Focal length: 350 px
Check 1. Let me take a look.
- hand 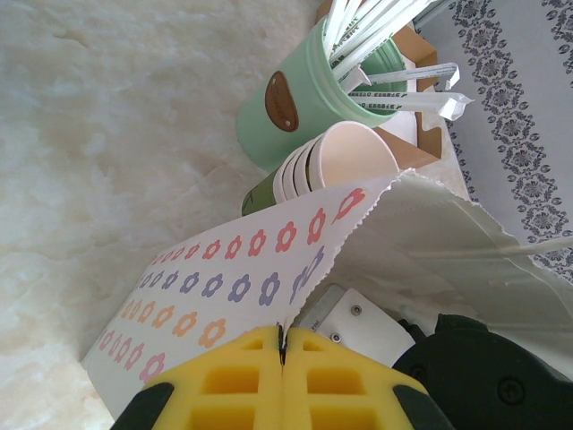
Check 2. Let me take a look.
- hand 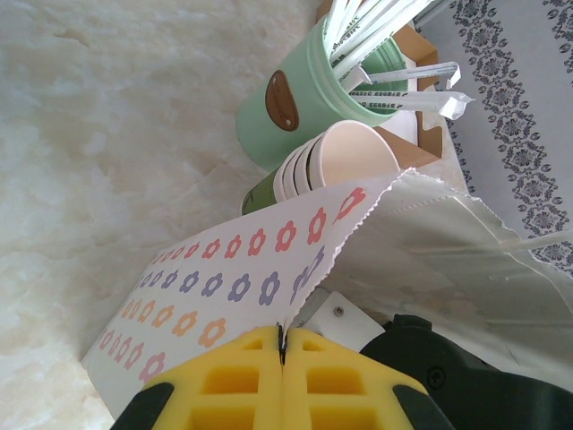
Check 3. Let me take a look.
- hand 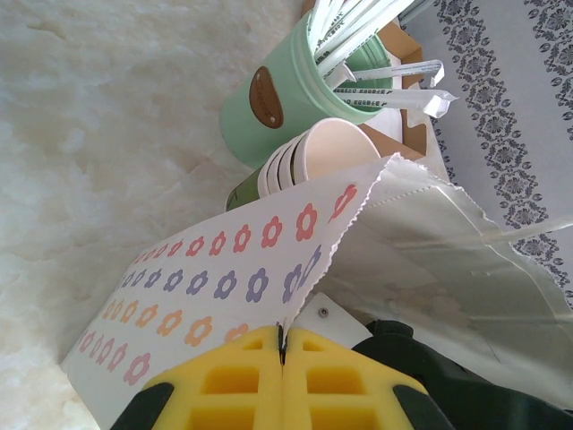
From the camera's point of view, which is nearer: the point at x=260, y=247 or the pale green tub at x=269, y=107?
the point at x=260, y=247

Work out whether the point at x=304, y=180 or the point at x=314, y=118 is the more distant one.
the point at x=314, y=118

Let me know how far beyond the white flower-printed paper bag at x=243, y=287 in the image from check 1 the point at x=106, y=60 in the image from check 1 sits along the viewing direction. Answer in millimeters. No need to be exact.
about 200 mm

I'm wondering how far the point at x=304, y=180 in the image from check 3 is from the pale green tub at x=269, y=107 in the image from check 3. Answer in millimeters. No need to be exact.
about 118 mm

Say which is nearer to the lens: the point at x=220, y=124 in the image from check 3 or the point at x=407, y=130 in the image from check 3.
the point at x=220, y=124 in the image from check 3

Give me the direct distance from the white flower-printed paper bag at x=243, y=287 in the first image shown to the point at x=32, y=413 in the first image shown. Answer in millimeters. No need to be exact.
about 234 mm

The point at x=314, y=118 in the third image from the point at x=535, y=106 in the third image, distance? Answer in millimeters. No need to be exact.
about 515 mm

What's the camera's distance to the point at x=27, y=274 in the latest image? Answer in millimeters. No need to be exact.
about 269 mm

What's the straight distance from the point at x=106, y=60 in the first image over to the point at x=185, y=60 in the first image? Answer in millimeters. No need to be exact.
about 82 mm

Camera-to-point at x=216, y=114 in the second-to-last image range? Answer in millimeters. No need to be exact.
about 392 mm

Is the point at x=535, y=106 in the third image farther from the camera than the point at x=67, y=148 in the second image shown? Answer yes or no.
yes

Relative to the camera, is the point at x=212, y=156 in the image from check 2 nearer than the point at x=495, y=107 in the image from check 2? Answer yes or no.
yes

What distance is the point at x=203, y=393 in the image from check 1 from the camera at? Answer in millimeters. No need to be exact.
about 64 mm

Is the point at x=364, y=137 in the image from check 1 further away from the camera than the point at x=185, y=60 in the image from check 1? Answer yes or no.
no

